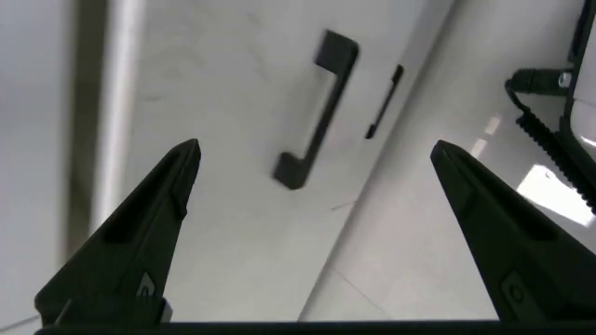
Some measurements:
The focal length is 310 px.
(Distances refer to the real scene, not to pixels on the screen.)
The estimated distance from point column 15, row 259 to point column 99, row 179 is 6.1 cm.
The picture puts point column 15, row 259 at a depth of 16.9 cm.
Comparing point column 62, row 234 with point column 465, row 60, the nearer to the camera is point column 62, row 234.
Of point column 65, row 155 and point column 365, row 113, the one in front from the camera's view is point column 65, row 155.
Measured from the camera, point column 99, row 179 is 17.7 cm away.
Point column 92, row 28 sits 13.9 cm from the camera.
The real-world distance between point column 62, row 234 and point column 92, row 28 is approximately 12.0 cm.
